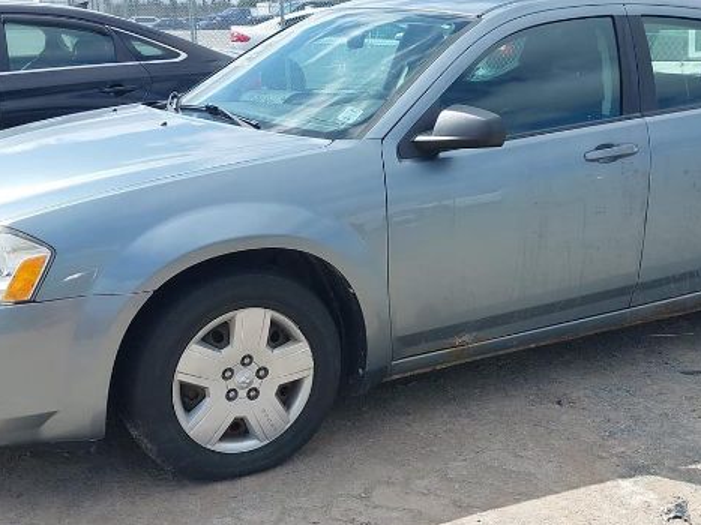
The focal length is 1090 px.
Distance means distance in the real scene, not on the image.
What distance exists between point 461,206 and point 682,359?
5.43ft

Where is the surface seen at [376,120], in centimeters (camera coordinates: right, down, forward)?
(10, -53, 409)

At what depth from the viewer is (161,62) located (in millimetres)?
8203

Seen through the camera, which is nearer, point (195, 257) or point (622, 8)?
point (195, 257)

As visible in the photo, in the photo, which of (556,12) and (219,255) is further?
(556,12)

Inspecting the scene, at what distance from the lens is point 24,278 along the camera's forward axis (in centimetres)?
341

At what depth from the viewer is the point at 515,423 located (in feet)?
14.3

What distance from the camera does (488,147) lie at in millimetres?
4030

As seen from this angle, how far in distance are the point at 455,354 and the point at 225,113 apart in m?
1.40

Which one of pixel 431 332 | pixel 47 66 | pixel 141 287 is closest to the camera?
pixel 141 287

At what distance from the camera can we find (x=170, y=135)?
424 centimetres

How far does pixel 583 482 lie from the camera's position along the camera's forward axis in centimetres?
383

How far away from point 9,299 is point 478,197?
1745mm

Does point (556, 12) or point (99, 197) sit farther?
point (556, 12)

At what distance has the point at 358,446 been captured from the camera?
4172 mm

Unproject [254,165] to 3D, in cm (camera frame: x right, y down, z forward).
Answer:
(-34, -34, 383)

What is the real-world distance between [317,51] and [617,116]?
52.1 inches

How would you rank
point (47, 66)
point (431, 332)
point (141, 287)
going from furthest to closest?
point (47, 66) → point (431, 332) → point (141, 287)

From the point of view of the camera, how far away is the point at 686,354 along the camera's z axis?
5.15 metres

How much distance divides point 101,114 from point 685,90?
103 inches

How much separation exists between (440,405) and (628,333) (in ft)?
4.48

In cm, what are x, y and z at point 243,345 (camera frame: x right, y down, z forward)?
(-37, 29, 376)

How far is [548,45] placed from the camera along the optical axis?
4.51m
